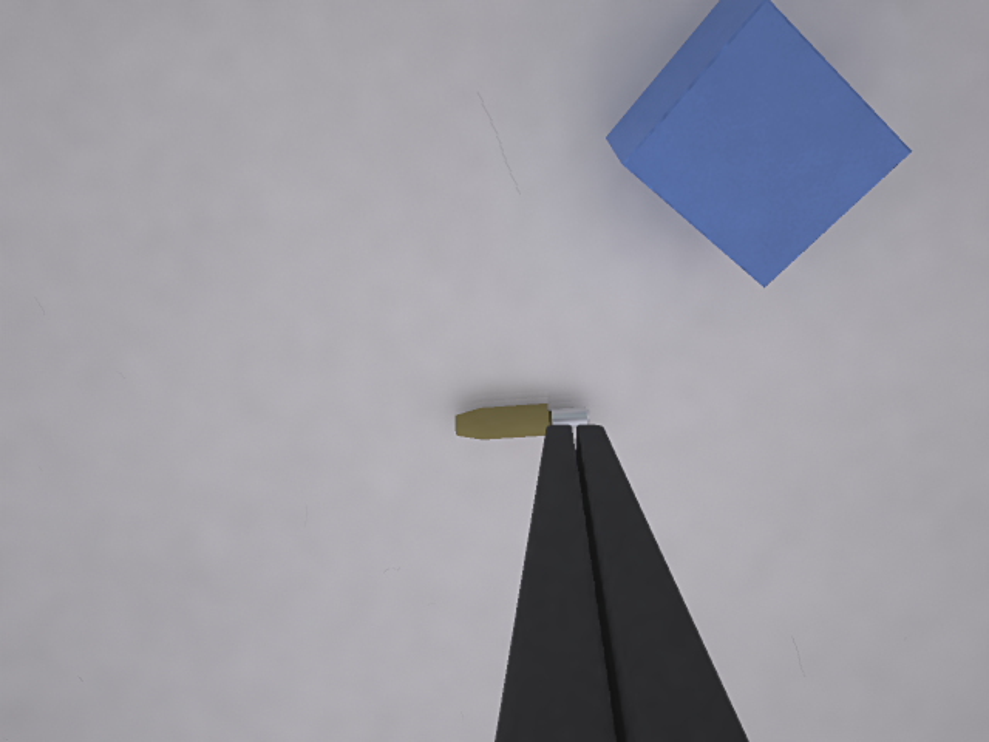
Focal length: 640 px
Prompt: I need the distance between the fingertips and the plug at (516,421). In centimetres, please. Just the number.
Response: 5.4

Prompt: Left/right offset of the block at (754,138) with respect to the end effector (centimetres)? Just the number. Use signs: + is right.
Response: 3.2

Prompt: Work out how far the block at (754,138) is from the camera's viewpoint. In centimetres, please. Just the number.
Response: 11.6

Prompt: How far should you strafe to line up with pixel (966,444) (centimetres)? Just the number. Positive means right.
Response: 11.6

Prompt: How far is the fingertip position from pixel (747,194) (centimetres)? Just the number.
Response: 5.7

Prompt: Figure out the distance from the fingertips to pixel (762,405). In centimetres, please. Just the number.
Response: 8.3

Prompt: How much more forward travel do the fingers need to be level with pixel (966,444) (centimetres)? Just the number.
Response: 5.3

